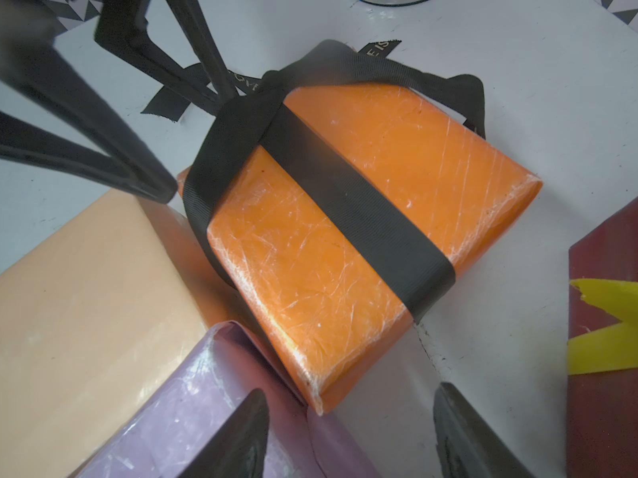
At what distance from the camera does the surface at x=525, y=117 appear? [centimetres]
That's 23.1 centimetres.
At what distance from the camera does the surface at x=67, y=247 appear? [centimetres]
That's 16.7 centimetres.
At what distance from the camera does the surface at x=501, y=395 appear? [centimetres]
That's 15.7 centimetres.
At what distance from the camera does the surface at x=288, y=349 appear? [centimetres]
That's 11.1 centimetres.
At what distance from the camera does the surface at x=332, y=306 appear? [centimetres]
That's 11.4 centimetres.
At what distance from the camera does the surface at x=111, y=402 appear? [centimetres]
That's 12.9 centimetres.
